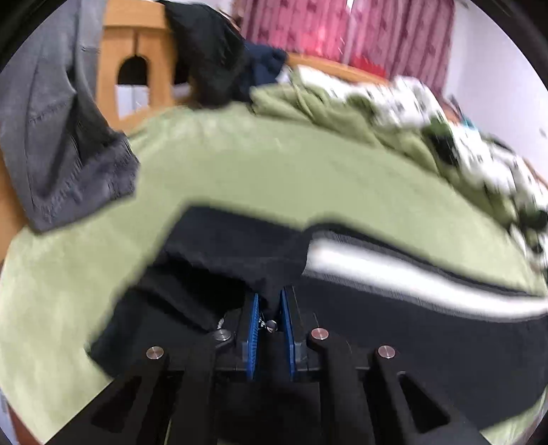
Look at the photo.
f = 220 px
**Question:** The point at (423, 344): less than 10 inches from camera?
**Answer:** yes

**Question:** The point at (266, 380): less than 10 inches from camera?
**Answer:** yes

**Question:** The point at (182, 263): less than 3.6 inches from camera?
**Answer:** no

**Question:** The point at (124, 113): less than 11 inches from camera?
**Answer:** no

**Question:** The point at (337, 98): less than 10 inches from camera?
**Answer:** no

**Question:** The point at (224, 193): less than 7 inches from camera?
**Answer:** no

